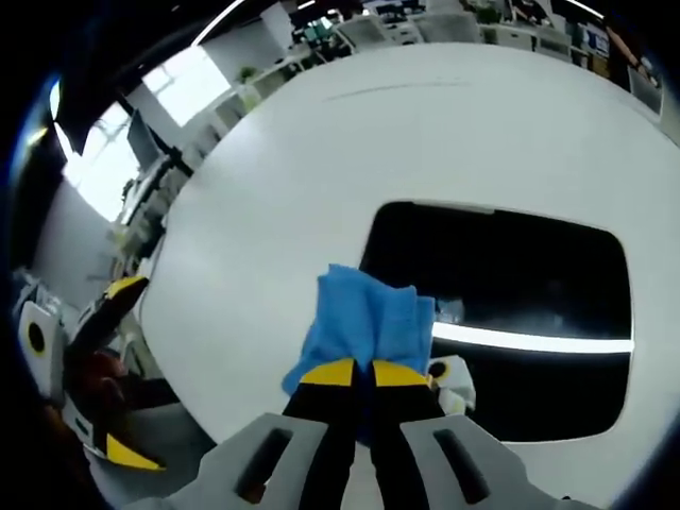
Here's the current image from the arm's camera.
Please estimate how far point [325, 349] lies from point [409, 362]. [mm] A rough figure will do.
46 mm
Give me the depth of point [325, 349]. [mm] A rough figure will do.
115 mm
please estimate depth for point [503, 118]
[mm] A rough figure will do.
193 mm
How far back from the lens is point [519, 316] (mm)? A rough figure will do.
105 mm
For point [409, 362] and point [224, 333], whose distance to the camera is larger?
Point [224, 333]
